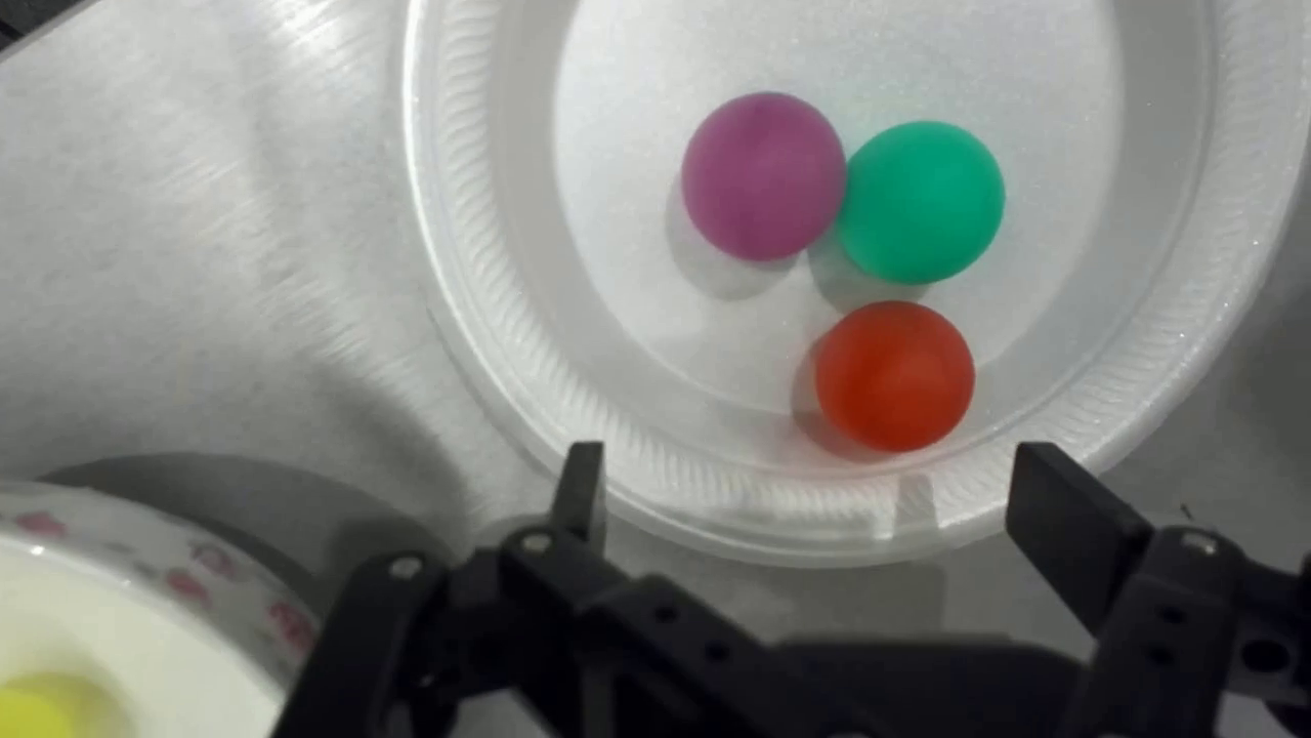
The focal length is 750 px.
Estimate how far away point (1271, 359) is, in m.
0.230
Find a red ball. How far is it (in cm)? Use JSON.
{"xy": [896, 376], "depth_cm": 18.4}
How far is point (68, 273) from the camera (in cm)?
19.3
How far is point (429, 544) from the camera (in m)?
0.220
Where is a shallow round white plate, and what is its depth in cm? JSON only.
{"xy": [615, 185], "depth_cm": 19.9}
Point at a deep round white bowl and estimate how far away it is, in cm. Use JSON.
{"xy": [155, 657], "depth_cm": 20.6}
